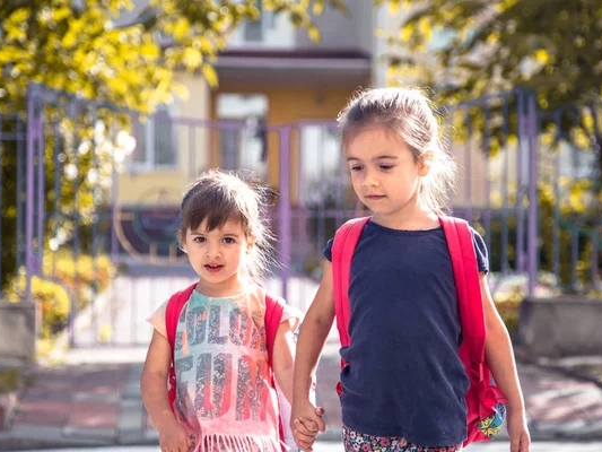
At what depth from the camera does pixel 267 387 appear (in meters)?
2.84

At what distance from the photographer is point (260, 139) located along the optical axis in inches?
848

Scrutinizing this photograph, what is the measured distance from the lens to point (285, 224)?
9.21 metres

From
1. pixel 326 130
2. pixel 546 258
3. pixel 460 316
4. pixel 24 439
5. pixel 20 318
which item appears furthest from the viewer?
pixel 326 130

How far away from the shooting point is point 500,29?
8.35 m

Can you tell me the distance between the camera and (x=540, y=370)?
809 cm

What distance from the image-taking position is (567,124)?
9.01 m

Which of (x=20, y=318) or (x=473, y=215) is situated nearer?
(x=20, y=318)

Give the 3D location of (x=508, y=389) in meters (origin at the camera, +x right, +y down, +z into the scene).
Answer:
(0.50, 0.39, 2.68)

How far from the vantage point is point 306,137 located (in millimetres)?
21375

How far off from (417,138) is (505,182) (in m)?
6.81

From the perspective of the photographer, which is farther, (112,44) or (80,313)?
(80,313)

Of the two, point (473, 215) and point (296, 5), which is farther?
point (473, 215)

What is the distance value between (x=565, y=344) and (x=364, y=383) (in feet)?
20.3

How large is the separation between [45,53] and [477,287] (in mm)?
6797

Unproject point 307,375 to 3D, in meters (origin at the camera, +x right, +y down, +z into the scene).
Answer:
(0.02, 0.37, 2.72)

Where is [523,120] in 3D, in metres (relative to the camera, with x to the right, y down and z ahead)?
(1.76, -0.83, 8.78)

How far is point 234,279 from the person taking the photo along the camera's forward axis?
2.87 metres

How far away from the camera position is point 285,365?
2.82 meters

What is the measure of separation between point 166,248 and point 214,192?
16.1 metres

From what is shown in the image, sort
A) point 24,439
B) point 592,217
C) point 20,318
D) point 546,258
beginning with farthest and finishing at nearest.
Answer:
point 546,258 > point 592,217 > point 20,318 > point 24,439

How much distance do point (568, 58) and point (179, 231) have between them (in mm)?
5938

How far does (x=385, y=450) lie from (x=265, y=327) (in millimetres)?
470
